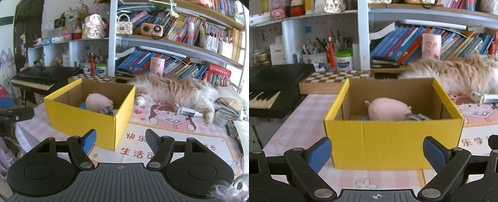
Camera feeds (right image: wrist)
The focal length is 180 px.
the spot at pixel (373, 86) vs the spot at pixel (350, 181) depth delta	6.6 inches
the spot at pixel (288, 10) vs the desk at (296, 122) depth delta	10.5 inches
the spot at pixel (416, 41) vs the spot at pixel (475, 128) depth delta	13.8 inches
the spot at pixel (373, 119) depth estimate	17.2 inches
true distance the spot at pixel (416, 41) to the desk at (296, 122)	24.3 inches
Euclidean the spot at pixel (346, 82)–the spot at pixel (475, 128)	14.5 inches
